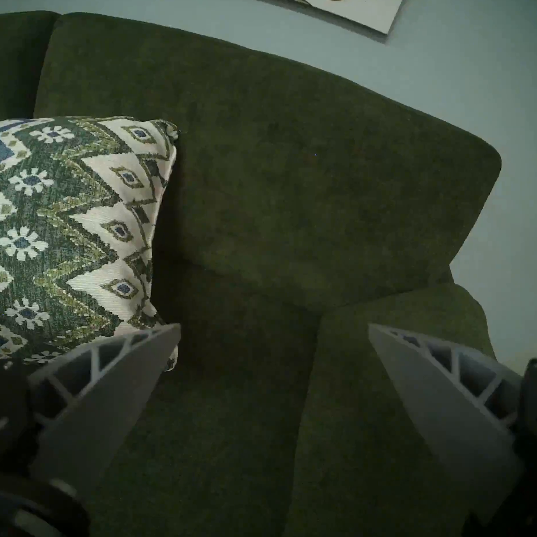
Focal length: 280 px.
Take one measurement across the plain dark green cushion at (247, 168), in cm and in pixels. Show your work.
Real size: about 43.3 cm
Edges: (206, 268), (292, 61)
Size in the image = sqrt((292 - 206)^2 + (268 - 61)^2) = 224 px
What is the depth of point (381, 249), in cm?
50.5
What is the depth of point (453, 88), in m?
0.645
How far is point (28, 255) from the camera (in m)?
0.291
